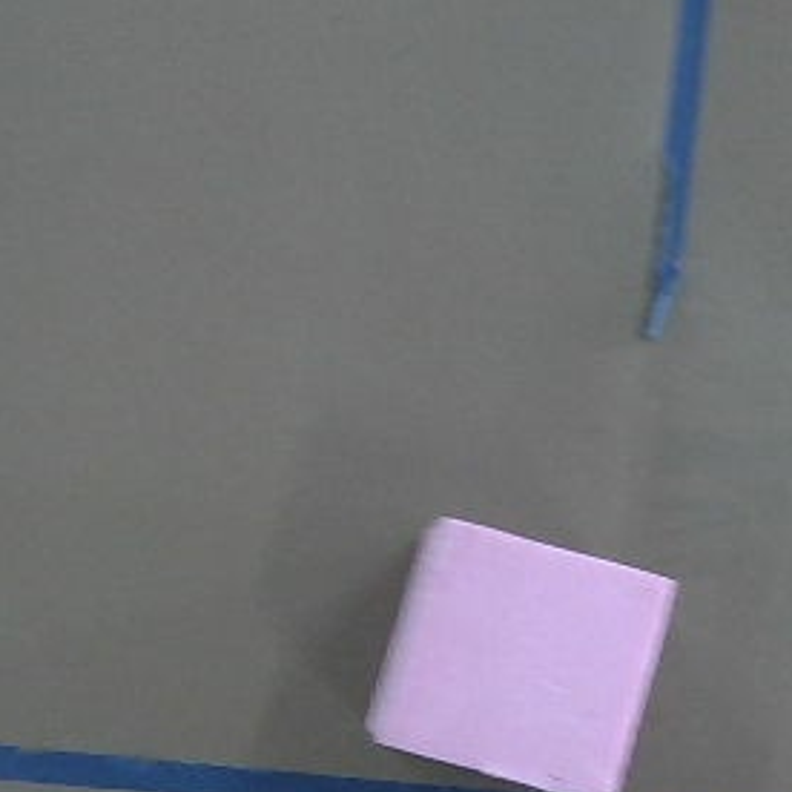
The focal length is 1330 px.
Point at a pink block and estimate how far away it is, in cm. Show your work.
Pixel: (520, 667)
Opposite edges: (397, 625), (646, 695)
Size in the image = √((646 − 397)² + (695 − 625)²) = 259 px
Physical size ≈ 6.5 cm
Depth = focal length × physical size / size in the image = 1330 × 6.5 / 259 = 33.4 cm
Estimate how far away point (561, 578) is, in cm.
33.7
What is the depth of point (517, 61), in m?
0.409
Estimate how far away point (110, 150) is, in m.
0.396
